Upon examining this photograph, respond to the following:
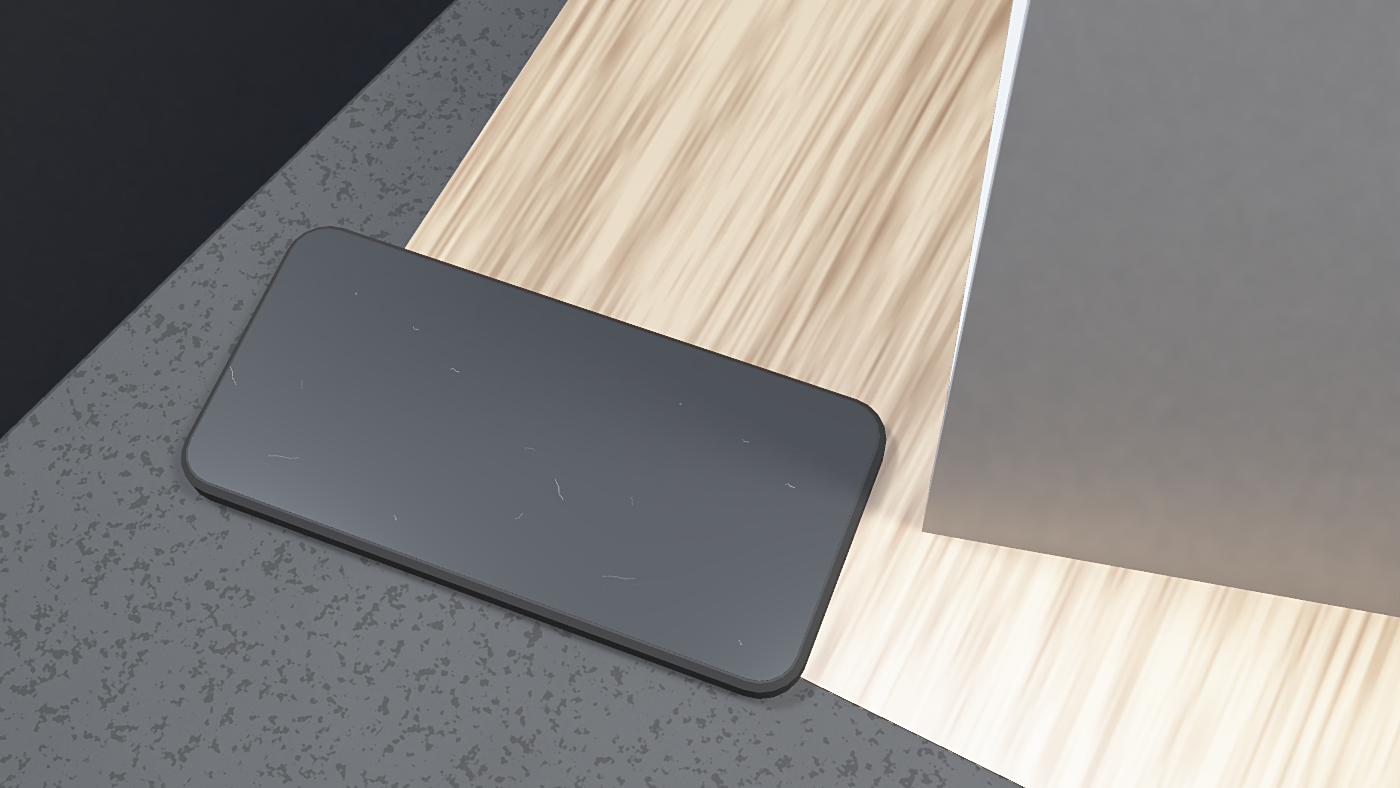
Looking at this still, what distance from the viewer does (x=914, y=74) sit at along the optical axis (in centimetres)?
46.8

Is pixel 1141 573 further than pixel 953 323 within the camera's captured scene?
No

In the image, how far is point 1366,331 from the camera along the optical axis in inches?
11.80

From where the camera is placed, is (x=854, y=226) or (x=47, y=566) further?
(x=854, y=226)

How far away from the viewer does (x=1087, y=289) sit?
0.306 metres

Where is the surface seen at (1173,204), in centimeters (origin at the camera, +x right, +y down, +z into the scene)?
(6.9, -2.8, 27.8)

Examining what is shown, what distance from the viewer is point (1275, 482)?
0.358 metres

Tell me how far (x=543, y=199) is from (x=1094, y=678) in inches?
6.71

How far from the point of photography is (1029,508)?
1.291ft

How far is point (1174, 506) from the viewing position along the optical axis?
0.377 metres

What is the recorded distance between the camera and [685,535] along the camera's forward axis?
1.348ft

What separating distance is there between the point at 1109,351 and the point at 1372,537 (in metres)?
0.086

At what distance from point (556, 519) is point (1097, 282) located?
0.152m

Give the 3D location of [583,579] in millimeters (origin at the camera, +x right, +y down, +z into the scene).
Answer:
(-25, 40, 408)

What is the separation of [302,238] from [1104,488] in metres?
0.194

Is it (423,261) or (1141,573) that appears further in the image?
(423,261)

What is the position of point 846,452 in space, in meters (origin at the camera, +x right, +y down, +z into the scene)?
(0.032, 0.013, 0.418)

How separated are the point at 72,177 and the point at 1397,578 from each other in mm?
782

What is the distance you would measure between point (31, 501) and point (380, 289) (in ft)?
0.301

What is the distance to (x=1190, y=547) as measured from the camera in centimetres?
39.5

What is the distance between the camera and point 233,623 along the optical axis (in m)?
0.416
